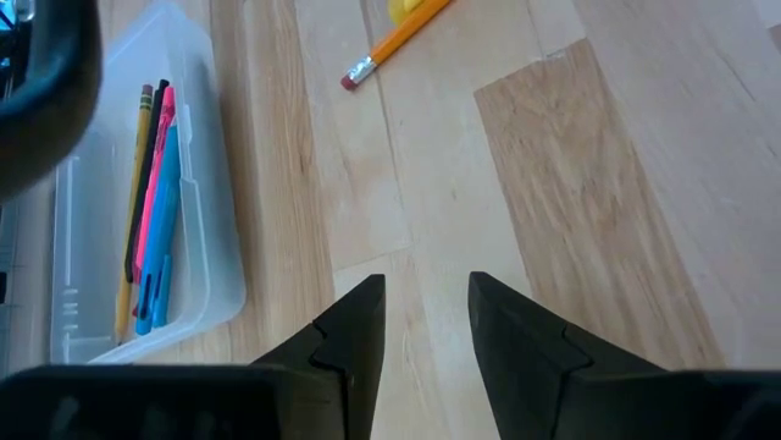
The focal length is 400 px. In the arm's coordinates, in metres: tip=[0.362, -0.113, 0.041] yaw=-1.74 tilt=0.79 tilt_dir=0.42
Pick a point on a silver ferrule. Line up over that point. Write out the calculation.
Silver ferrule: at (364, 67)
Going straight down, the gripper lands at: (483, 305)
Error right in the picture ≈ -0.049 m
Error up in the picture ≈ 0.118 m
Picture right, in the arm's axes = (cos(yaw), sin(yaw)) = (cos(-1.74), sin(-1.74)) = (-0.168, -0.986)
Picture up, in the arm's axes = (-sin(yaw), cos(yaw)) = (0.986, -0.168)
Move = error right × picture right + error up × picture up = -0.049 × (-0.168, -0.986) + 0.118 × (0.986, -0.168) = (0.125, 0.028) m
Target = tip + move = (0.362, -0.113) + (0.125, 0.028) = (0.487, -0.085) m
Length of the move = √(0.125² + 0.028²) = 0.128 m
Lined up to begin with (within 0.02 m)? 0.128 ≥ 0.02, so no
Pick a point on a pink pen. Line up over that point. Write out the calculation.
Pink pen: at (166, 114)
Going straight down, the gripper lands at: (483, 305)
Error right in the picture ≈ -0.206 m
Error up in the picture ≈ 0.137 m
Picture right, in the arm's axes = (cos(yaw), sin(yaw)) = (cos(-1.74), sin(-1.74)) = (-0.168, -0.986)
Picture up, in the arm's axes = (-sin(yaw), cos(yaw)) = (0.986, -0.168)
Move = error right × picture right + error up × picture up = -0.206 × (-0.168, -0.986) + 0.137 × (0.986, -0.168) = (0.170, 0.180) m
Target = tip + move = (0.362, -0.113) + (0.170, 0.180) = (0.532, 0.067) m
Length of the move = √(0.170² + 0.180²) = 0.248 m
Lined up to begin with (within 0.02 m)? 0.248 ≥ 0.02, so no
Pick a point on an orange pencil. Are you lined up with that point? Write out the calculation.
Orange pencil: at (410, 29)
Going straight down, the gripper lands at: (483, 305)
Error right in the picture ≈ -0.022 m
Error up in the picture ≈ 0.128 m
Picture right, in the arm's axes = (cos(yaw), sin(yaw)) = (cos(-1.74), sin(-1.74)) = (-0.168, -0.986)
Picture up, in the arm's axes = (-sin(yaw), cos(yaw)) = (0.986, -0.168)
Move = error right × picture right + error up × picture up = -0.022 × (-0.168, -0.986) + 0.128 × (0.986, -0.168) = (0.130, 0.000) m
Target = tip + move = (0.362, -0.113) + (0.130, 0.000) = (0.492, -0.113) m
Length of the move = √(0.130² + 0.000²) = 0.130 m
Lined up (within 0.02 m)? 0.130 ≥ 0.02, so no
